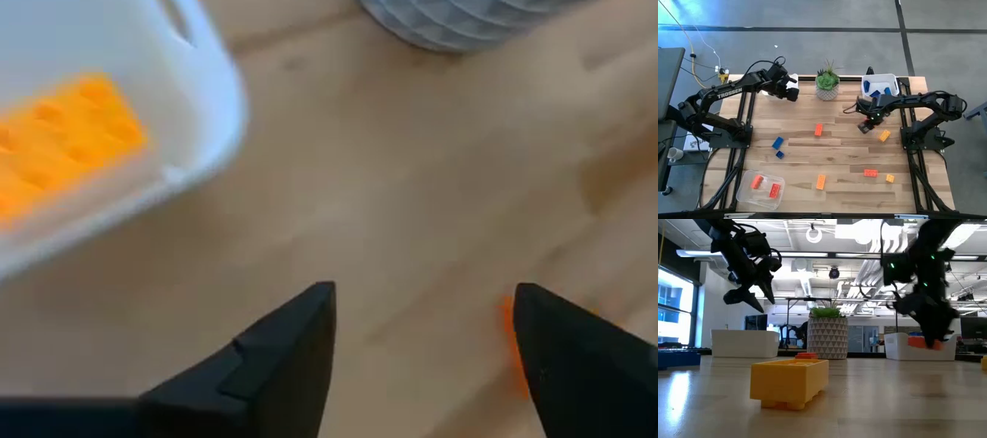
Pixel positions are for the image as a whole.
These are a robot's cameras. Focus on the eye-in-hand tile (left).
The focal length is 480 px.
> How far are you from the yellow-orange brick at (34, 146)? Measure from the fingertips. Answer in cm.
15.5 cm.
